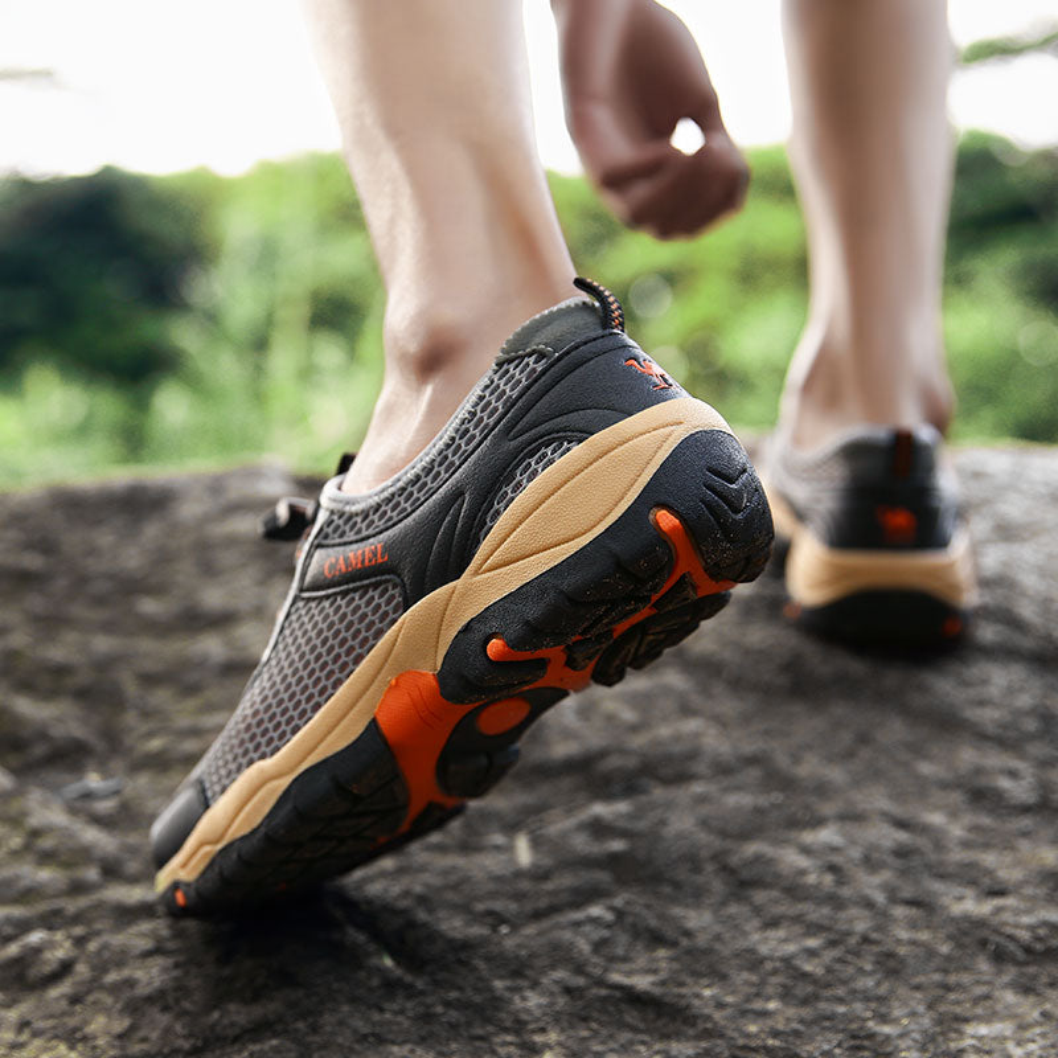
Jaw opening for the raised hiking shoe seen at <468, 609>, in cm? -> Roughly 10.7cm.
